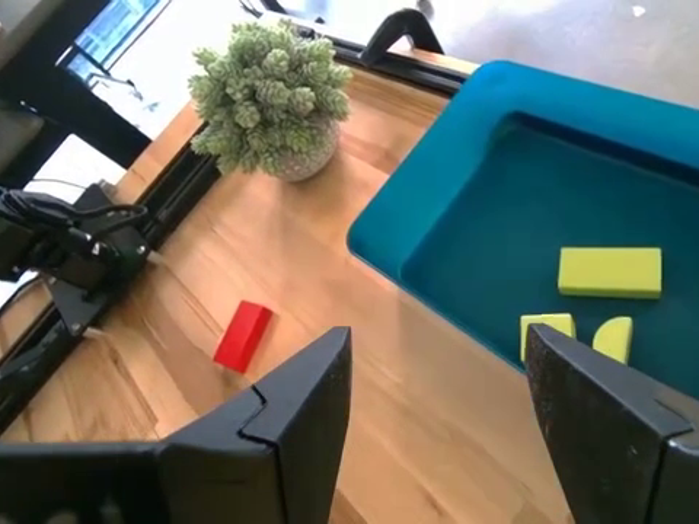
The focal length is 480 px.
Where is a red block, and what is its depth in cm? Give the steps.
Pixel: (242, 334)
Endpoints: (228, 366), (257, 304)
Size in the image = sqrt((257 - 228)^2 + (366 - 304)^2) = 68 px
True size ≈ 5.8 cm
Distance = focal length * true size / size in the image = 480 * 5.8 / 68 = 40.9 cm
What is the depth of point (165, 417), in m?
0.428
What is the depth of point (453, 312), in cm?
35.3
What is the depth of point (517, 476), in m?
0.289
